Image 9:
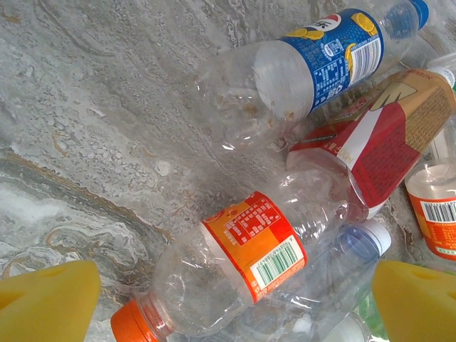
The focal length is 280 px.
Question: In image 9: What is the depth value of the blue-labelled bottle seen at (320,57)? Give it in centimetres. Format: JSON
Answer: {"result_cm": 17.3}

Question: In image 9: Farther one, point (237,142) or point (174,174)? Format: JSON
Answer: {"result": "point (174,174)"}

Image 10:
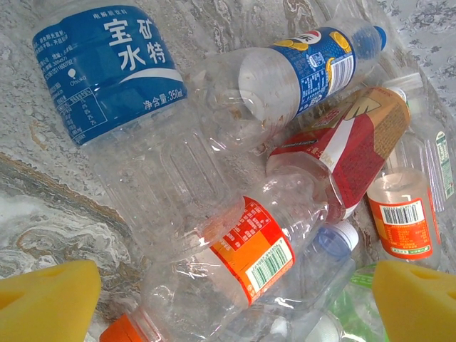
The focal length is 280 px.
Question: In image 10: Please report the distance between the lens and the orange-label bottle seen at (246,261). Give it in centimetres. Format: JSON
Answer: {"result_cm": 15.7}

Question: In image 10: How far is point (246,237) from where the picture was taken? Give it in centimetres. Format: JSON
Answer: {"result_cm": 16.3}

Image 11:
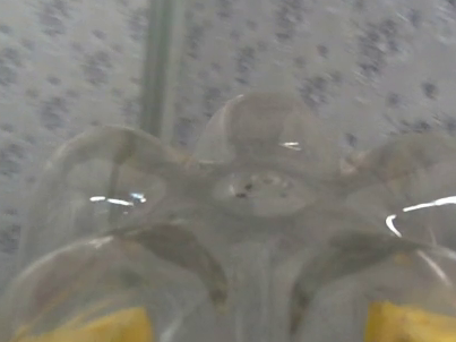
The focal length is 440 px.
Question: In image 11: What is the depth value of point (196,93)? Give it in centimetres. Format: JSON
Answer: {"result_cm": 60.2}

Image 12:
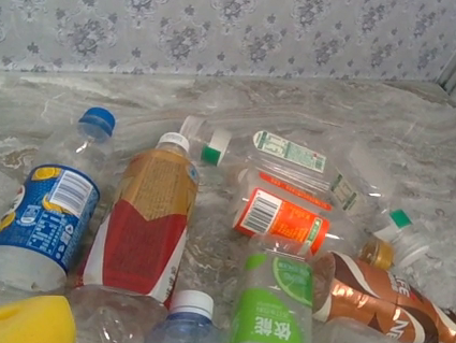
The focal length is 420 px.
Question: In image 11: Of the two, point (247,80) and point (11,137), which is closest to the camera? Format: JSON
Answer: {"result": "point (247,80)"}

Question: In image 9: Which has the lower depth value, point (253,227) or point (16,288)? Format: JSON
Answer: {"result": "point (16,288)"}

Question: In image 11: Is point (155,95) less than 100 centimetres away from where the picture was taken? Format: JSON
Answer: {"result": true}

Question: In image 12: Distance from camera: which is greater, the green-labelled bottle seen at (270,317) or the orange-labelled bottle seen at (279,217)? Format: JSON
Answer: {"result": "orange-labelled bottle"}

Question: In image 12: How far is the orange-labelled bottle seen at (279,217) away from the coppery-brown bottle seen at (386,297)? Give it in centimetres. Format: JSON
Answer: {"result_cm": 10.9}

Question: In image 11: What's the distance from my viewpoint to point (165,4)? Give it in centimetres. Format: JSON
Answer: {"result_cm": 60.9}

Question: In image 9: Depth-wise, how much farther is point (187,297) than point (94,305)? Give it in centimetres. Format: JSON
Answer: {"result_cm": 6.0}

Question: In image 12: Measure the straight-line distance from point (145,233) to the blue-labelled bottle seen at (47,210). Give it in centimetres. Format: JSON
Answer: {"result_cm": 7.0}

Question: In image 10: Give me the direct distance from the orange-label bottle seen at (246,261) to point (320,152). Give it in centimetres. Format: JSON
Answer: {"result_cm": 8.9}

